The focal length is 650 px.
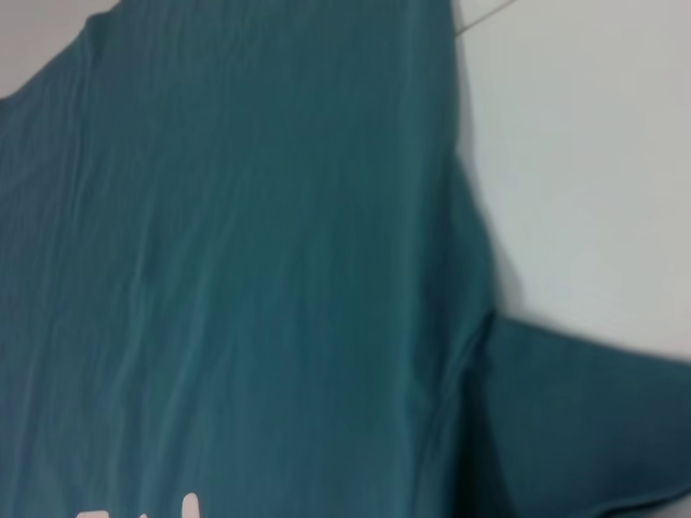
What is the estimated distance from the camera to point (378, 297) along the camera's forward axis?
30.4 centimetres

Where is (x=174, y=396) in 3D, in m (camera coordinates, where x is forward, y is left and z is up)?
(0.367, 0.099, -0.075)

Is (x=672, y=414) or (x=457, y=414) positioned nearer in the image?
(x=672, y=414)

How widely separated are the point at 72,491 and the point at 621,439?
1.044 feet

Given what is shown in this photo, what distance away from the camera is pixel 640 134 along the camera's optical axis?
25.9 centimetres

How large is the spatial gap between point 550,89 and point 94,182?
0.36 m

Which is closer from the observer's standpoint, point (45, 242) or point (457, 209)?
point (457, 209)

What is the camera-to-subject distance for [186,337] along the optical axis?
1.243 feet

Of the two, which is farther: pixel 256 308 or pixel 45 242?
pixel 45 242

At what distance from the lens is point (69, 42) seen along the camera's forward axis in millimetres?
646

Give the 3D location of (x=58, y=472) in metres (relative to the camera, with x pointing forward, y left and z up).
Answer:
(0.408, 0.181, -0.130)

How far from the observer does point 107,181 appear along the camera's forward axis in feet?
1.65

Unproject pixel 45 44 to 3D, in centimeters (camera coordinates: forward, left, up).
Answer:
(67.9, 31.5, 22.4)

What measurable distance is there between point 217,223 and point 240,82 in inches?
4.22

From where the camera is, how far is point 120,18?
595 mm

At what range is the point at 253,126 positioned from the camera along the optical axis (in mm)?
416

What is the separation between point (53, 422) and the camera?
43.1cm

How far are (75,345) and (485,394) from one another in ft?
1.01

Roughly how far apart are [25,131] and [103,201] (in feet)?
0.67

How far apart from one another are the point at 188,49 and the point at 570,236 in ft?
1.17

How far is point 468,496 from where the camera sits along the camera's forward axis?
245 millimetres

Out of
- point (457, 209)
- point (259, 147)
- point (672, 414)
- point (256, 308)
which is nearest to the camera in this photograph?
point (672, 414)

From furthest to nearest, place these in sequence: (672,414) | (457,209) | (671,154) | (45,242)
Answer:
1. (45,242)
2. (457,209)
3. (671,154)
4. (672,414)
